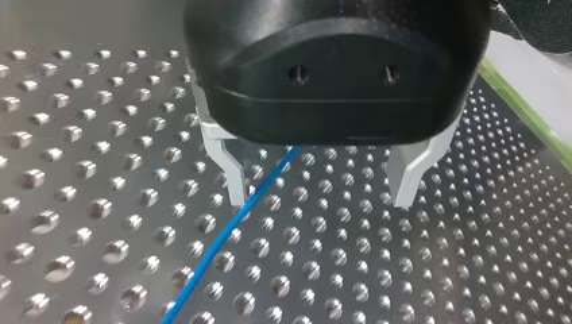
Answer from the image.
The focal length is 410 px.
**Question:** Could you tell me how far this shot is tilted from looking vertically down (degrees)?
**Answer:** 47°

